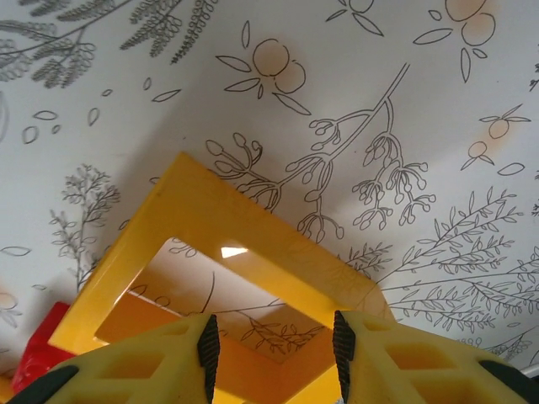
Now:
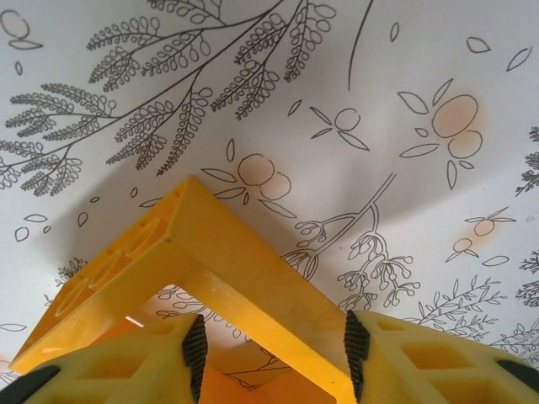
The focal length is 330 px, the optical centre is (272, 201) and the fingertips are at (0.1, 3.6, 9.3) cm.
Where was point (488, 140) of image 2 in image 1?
[501, 25]
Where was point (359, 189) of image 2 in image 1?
[373, 82]
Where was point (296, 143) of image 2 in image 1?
[310, 26]
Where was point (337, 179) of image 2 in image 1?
[351, 69]
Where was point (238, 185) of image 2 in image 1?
[252, 75]
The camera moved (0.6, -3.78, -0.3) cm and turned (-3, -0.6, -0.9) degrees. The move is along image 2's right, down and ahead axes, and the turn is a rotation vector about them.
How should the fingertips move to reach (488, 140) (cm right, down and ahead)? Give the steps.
Match in image 1: (501, 25)
Lens distortion: small
Without the rotation = (501, 25) rotated by (3, 0.6, 0.9) degrees = (516, 5)
Shift in y = 5 − 140 = -135 px
Pixels from centre = 5 − 201 = -196 px
Depth = (focal length × move down − pixels from centre × move ahead) / shift = (330 × (-3.78) − (-196) × (-0.3)) / (-135) = (-1247.4 − 58.8) / (-135) = -1306.2 / (-135) = 9.7 cm
Right of the camera ≈ 6.5 cm
Down from the camera ≈ -1.8 cm
Offset = (right, down, depth) − fingertips = (6.5, -1.8, 9.7) − (0.1, 3.6, 9.3) = (6.4, -5.4, 0.4) cm
Between the fingers? no
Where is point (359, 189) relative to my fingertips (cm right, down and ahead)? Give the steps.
Match in image 1: (373, 82)
Lens distortion: small
Without the rotation = (373, 82) rotated by (3, 0.6, 0.9) degrees = (381, 63)
Shift in y = 63 − 189 = -126 px
Pixels from centre = 63 − 201 = -138 px
Depth = (focal length × move down − pixels from centre × move ahead) / shift = (330 × (-3.78) − (-138) × (-0.3)) / (-126) = (-1247.4 − 41.4) / (-126) = -1288.8 / (-126) = 10.2 cm
Right of the camera = (x − centre x) × depth / focal length = (359 − 272) × 10.2 / 330 = 2.7 cm
Down from the camera = (y − centre y) × depth / focal length = (189 − 201) × 10.2 / 330 = -0.4 cm
Offset = (right, down, depth) − fingertips = (2.7, -0.4, 10.2) − (0.1, 3.6, 9.3) = (2.6, -4.0, 0.9) cm
Between the fingers? no
